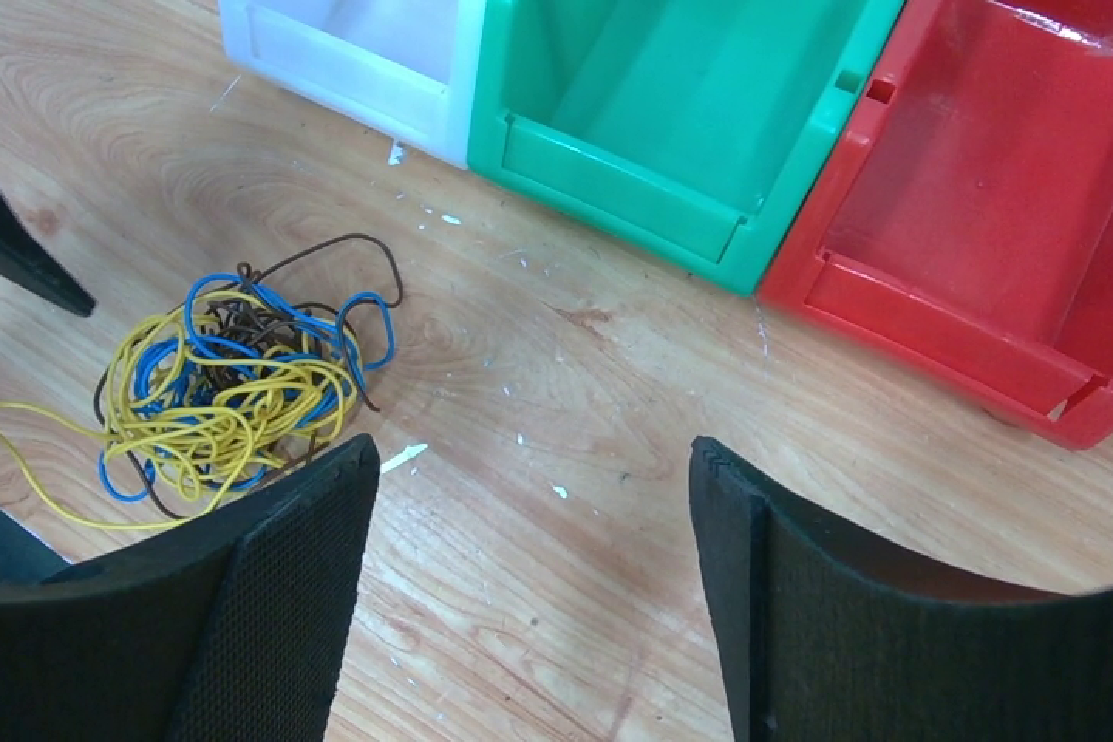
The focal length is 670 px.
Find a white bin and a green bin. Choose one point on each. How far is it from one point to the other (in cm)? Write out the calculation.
White bin: pixel (373, 57), depth ~ 25.6 cm
Green bin: pixel (660, 108), depth ~ 28.5 cm
Gap across the image ~ 11.6 cm
Depth gap = 28.5 - 25.6 = 2.9 cm
Distance = sqrt(gap across the image**2 + depth gap**2) = sqrt(11.6**2 + 2.9**2) = 12.0 cm
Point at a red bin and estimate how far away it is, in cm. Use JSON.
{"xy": [1002, 246], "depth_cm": 25.8}
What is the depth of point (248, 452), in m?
0.241
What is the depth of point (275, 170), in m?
0.304
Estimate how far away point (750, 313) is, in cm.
26.8
